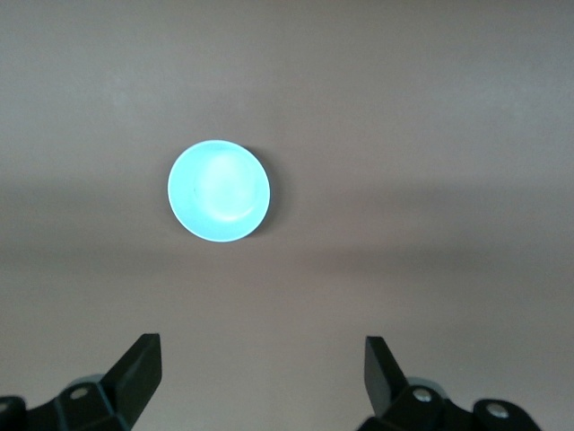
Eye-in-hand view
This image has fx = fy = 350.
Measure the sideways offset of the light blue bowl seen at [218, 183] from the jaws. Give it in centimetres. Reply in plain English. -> The off-center distance of the light blue bowl seen at [218, 183] from the gripper centerline is 7.7 cm left.
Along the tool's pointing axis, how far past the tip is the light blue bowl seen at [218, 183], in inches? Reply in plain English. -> The remaining forward travel before the fingers are even with the light blue bowl seen at [218, 183] is 11.4 in.
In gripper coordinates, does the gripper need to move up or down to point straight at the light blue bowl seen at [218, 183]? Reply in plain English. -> In gripper coordinates, pointing straight at the light blue bowl seen at [218, 183] requires the gripper to move up.
